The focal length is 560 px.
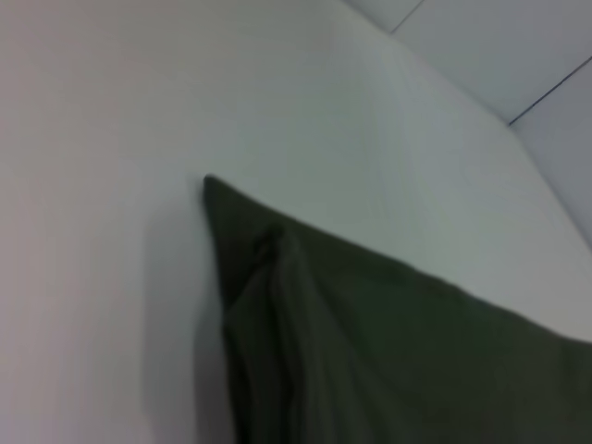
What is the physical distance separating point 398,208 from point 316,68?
18.9cm

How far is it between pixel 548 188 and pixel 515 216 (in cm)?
29.8

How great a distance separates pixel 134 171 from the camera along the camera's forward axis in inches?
12.30

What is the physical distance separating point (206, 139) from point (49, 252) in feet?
0.524

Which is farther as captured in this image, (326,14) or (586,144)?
(586,144)

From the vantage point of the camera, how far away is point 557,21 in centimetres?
96.5

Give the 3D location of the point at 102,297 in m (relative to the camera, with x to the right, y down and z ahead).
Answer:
(-0.082, 0.032, 0.247)

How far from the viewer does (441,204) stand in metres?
0.599

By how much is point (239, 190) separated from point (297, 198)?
5.8cm

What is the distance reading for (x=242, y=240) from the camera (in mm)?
333

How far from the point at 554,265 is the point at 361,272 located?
17.38 inches

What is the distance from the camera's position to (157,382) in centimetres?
23.9

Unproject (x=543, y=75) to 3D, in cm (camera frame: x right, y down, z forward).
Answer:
(46.6, -27.5, 104.5)

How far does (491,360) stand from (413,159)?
0.261 m

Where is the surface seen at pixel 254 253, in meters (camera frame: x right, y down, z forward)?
(-0.020, 0.017, 0.331)

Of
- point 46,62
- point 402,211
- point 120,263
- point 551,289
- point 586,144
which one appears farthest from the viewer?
point 586,144

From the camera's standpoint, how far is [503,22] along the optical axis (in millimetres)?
950

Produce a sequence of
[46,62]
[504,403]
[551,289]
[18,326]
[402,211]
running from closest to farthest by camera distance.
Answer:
1. [18,326]
2. [46,62]
3. [504,403]
4. [402,211]
5. [551,289]

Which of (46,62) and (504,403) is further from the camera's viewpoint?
(504,403)

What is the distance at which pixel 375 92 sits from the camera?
27.11 inches

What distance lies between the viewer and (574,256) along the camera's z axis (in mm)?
827

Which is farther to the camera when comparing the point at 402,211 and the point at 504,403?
the point at 402,211

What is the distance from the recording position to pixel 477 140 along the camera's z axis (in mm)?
885
